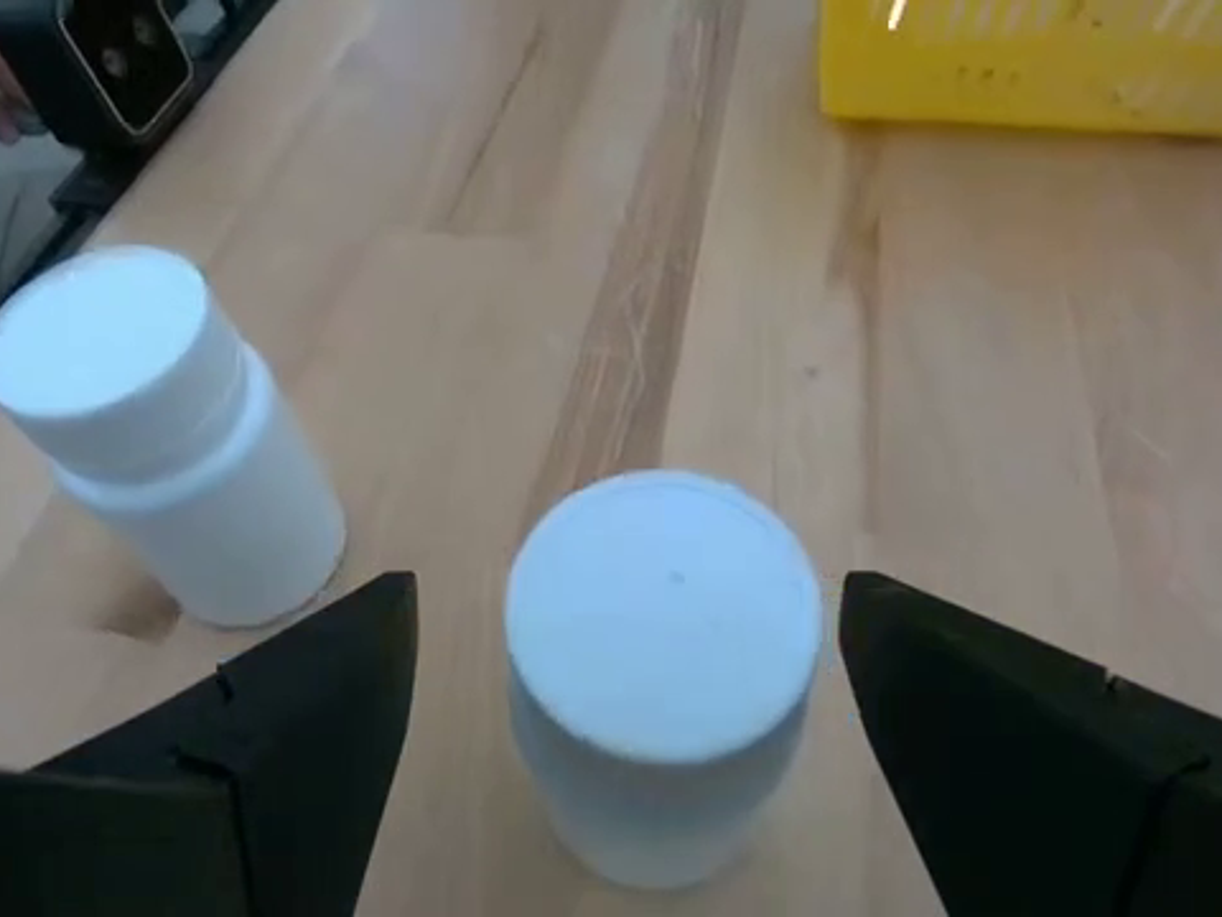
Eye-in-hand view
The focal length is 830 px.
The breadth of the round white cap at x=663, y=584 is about 0.035 m.
